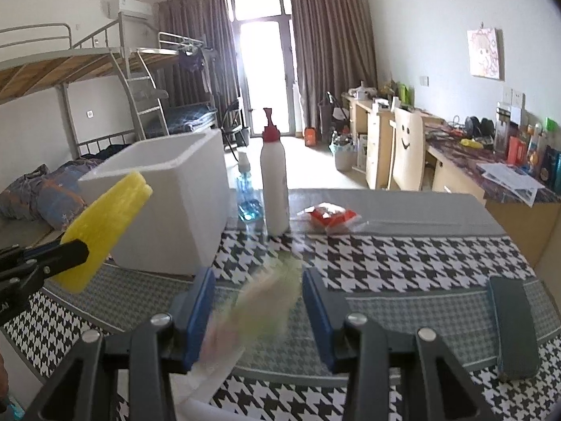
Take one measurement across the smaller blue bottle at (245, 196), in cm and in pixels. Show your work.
Physical span ≈ 10.3 cm
Opposite edges: (238, 164), (252, 221)
Apparent span = sqrt((252 - 238)^2 + (221 - 164)^2) = 59 px
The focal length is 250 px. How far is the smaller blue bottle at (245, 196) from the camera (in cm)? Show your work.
Distance = focal length * physical span / apparent span = 250 * 10.3 / 59 = 43.6 cm
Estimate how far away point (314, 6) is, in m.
2.562
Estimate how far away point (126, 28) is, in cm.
238.6
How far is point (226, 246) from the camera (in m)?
0.377
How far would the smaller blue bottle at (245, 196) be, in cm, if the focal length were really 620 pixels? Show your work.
Distance = focal length * physical span / apparent span = 620 * 10.3 / 59 = 108.2 cm
